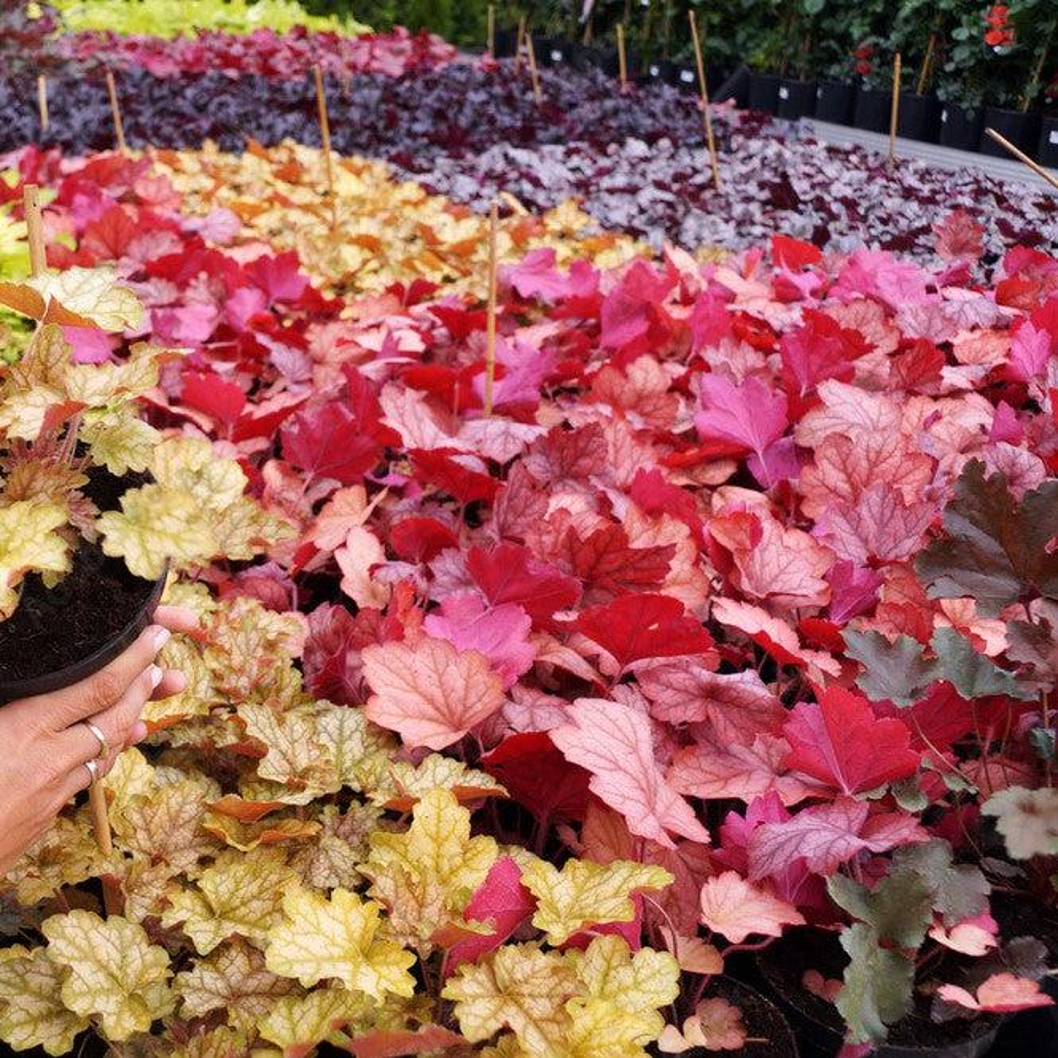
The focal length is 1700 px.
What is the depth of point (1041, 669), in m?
1.078
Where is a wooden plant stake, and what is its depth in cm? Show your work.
Position in the image: (492, 304)
Edges: (487, 416), (493, 201)
Apparent size = √((493 - 487)² + (416 - 201)²) = 215 px
Physical size ≈ 19.1 cm
Depth = focal length · physical size / apparent size = 1700 · 19.1 / 215 = 151.0 cm
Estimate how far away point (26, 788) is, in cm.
104.2
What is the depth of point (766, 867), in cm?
105.3
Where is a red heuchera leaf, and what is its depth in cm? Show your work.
Position in the image: (828, 837)
Edges: (750, 851), (915, 821)
Apparent size = √((915 - 750)² + (851 - 821)²) = 168 px
Physical size ≈ 10.5 cm
Depth = focal length · physical size / apparent size = 1700 · 10.5 / 168 = 106.2 cm
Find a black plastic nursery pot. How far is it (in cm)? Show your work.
Position in the image: (754, 1022)
Edges: (651, 1044), (793, 1034)
Apparent size = √((793 - 651)² + (1044 - 1034)²) = 142 px
Physical size ≈ 8.8 cm
Depth = focal length · physical size / apparent size = 1700 · 8.8 / 142 = 105.4 cm
